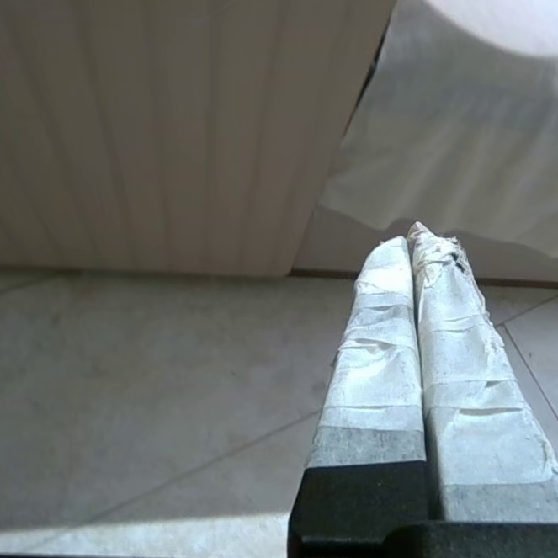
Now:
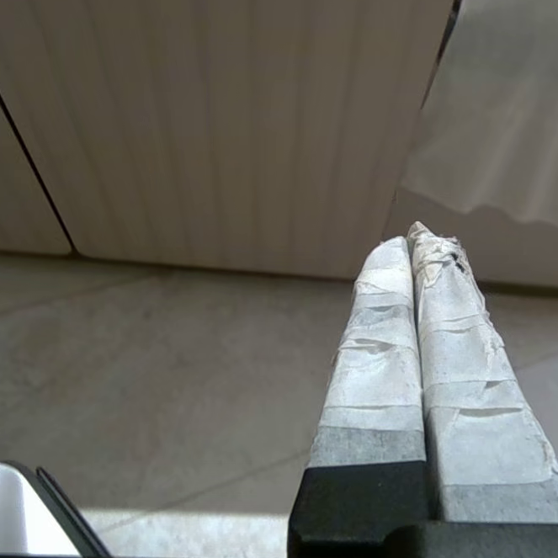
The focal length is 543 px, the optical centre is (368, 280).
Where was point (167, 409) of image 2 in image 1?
[85, 421]
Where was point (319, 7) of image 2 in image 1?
[228, 58]
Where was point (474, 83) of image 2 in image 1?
[393, 125]
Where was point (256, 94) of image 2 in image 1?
[162, 130]
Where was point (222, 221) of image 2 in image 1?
[131, 233]
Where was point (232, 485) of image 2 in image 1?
[157, 492]
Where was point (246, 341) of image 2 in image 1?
[163, 344]
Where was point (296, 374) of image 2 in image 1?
[217, 376]
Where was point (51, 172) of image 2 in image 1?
out of view
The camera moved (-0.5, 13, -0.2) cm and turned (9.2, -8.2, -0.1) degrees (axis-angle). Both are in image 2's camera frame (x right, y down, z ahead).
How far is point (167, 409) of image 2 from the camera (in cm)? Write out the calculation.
In image 1: (85, 421)
Lens distortion: small
Corrected for the turn = (85, 421) rotated by (-9.2, 8.2, 0.1) degrees = (165, 506)
Disparity in y = 506 − 409 = 97 px
Pixels from centre = 506 − 280 = 226 px
Depth = (focal length × move down − pixels from centre × move ahead) / disparity = (543 × 13 − 226 × (-0.2)) / 97 = (7059 − (-45.2)) / 97 = 7104.2 / 97 = 73.2 cm
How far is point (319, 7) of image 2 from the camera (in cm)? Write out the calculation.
In image 1: (228, 58)
Lens distortion: small
Corrected for the turn = (228, 58) rotated by (-9.2, 8.2, 0.1) degrees = (314, 158)
Disparity in y = 158 − 7 = 151 px
Pixels from centre = 158 − 280 = -122 px
Depth = (focal length × move down − pixels from centre × move ahead) / disparity = (543 × 13 − (-122) × (-0.2)) / 151 = (7059 − 24.4) / 151 = 7034.6 / 151 = 46.6 cm
